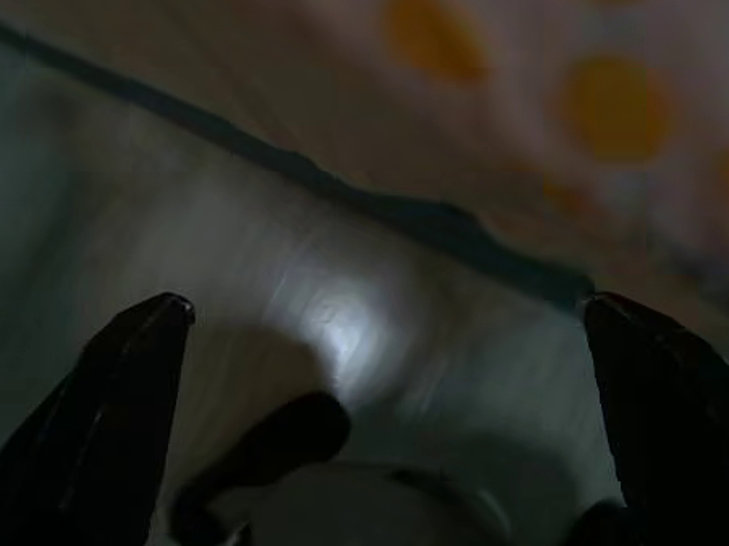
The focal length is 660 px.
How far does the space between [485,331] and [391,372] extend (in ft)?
0.32

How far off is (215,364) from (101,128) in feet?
0.77

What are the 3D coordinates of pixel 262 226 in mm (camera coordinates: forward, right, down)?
(597, -93, -42)

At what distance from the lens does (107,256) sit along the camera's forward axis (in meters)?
0.57

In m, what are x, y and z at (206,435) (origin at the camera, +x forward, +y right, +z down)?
(0.577, -0.139, 0.142)

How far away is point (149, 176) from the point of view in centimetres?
57.9

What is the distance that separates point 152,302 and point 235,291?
49.4cm

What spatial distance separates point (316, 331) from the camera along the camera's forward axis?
0.60 meters

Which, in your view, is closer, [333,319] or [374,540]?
[374,540]

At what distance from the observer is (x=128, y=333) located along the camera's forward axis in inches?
3.55

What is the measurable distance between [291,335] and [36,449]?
52.5 cm

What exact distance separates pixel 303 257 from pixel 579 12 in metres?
0.48

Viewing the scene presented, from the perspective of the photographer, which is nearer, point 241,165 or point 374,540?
point 374,540

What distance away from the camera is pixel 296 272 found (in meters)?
0.60

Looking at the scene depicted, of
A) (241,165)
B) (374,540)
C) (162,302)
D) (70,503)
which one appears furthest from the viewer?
(241,165)

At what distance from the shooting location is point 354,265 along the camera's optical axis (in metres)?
0.61

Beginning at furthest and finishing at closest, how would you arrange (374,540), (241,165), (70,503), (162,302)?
(241,165), (374,540), (162,302), (70,503)

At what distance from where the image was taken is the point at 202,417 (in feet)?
1.90

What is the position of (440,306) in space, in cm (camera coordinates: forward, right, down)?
(62.4, 7.1, 3.1)

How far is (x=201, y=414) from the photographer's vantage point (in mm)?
578

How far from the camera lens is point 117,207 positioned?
572mm

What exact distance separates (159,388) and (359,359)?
51.3 cm

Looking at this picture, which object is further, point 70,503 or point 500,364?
point 500,364
